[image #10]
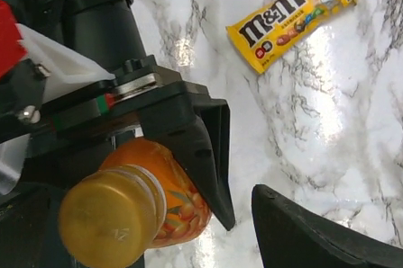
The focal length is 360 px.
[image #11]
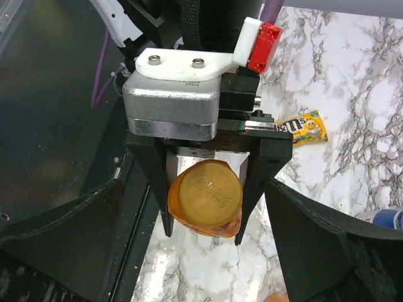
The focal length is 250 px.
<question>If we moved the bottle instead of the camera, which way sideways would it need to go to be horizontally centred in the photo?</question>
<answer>left</answer>
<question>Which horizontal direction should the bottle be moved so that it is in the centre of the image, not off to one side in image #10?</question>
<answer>right</answer>
